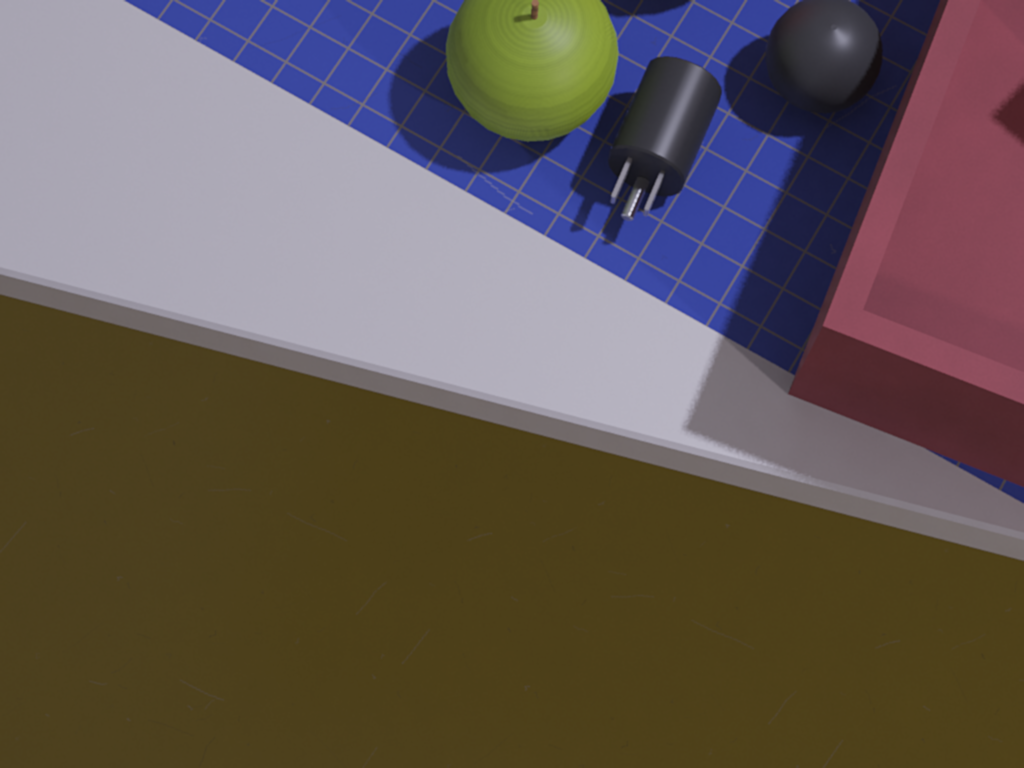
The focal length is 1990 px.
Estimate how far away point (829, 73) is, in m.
0.714
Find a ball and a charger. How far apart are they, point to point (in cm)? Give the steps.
Ball: pixel (824, 55), depth ≈ 71.2 cm
Charger: pixel (663, 130), depth ≈ 70.8 cm
Difference in the image plane ≈ 6.4 cm
Depth difference = 71.2 - 70.8 = 0.4 cm
Total distance = sqrt(difference in the image plane^2 + depth difference^2) = sqrt(6.4^2 + 0.4^2) = 6.4 cm
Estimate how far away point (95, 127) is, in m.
0.742
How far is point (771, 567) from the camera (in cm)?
134.6
